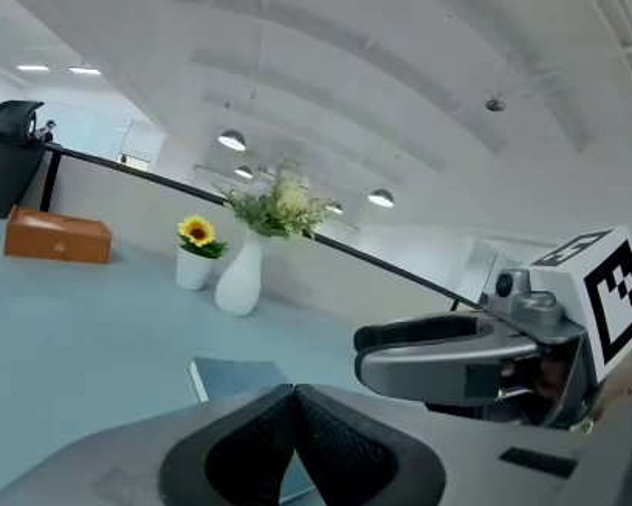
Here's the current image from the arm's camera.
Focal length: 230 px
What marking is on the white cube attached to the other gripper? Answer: It has a black-and-white square pattern, like a fiducial marker.
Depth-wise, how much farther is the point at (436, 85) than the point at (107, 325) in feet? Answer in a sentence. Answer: The depth of the point at (436, 85) exceeds that of the point at (107, 325) by 8.5 ft.
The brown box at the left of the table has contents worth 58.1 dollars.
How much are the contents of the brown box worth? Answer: The contents of the brown box are worth 58.1 dollars.
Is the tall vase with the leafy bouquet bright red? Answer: No, that vase is white.
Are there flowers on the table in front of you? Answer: Yes, there are.
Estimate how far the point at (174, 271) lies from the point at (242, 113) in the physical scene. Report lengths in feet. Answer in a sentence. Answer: The Euclidean distance from the point at (242, 113) to the point at (174, 271) measures 16.5 ft.
